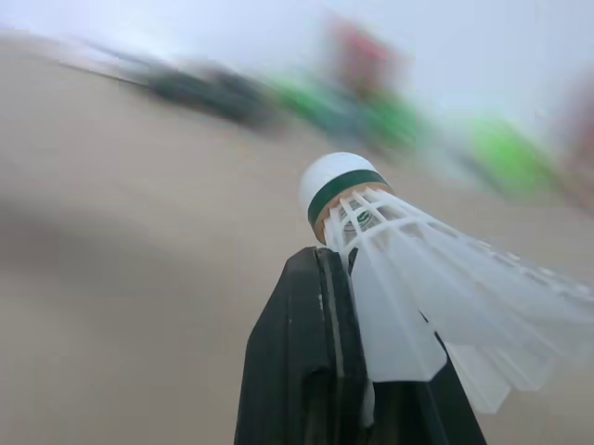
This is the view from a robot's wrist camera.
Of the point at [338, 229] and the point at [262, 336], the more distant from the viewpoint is the point at [338, 229].
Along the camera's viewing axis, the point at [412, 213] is 88 mm out.
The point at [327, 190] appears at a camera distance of 98 mm.
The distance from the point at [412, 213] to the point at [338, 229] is 18 mm.
